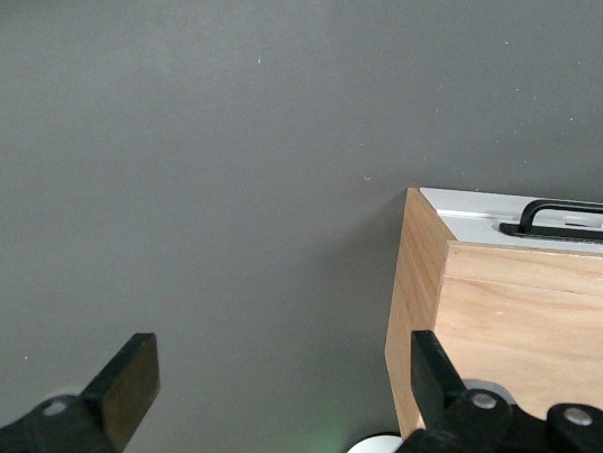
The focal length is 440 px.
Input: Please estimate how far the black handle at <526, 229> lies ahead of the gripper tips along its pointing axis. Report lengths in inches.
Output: 10 inches
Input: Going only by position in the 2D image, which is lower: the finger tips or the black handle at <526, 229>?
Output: The finger tips
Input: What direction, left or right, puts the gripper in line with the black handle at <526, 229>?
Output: Right
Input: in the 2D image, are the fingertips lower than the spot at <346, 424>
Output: No
